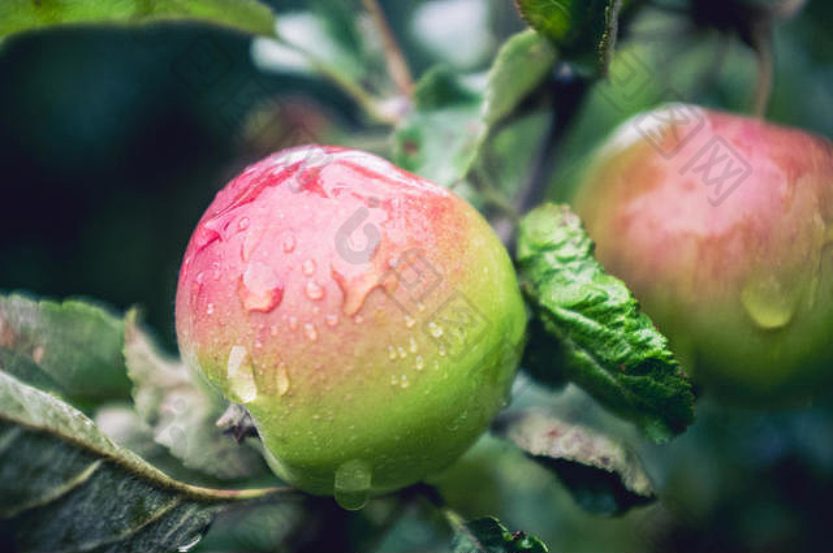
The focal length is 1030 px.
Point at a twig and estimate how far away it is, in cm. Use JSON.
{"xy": [763, 67], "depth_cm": 24.5}
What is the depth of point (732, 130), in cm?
22.2
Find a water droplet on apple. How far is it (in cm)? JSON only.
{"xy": [768, 302], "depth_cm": 20.9}
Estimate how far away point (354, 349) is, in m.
0.18
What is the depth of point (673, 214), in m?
0.21
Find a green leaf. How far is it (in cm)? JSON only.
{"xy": [599, 327], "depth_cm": 19.3}
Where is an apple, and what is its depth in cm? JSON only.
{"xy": [350, 318], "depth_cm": 17.8}
